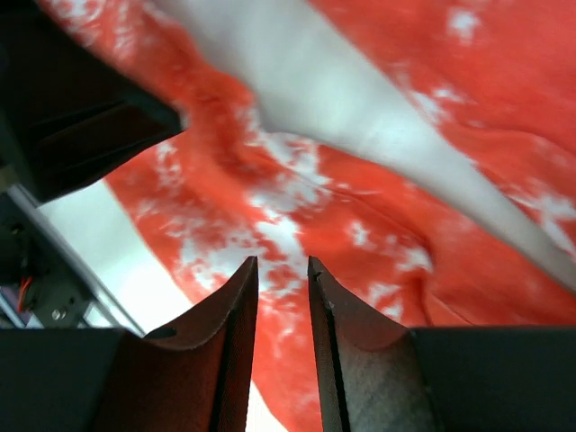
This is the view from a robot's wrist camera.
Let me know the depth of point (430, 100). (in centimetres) Roughly 18 centimetres.
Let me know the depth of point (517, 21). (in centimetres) Roughly 16 centimetres.
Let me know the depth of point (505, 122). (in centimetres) Roughly 17 centimetres.
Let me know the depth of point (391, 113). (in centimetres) Roughly 20 centimetres.
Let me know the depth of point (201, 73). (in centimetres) Roughly 24 centimetres.
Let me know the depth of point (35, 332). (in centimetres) Roughly 3 centimetres.
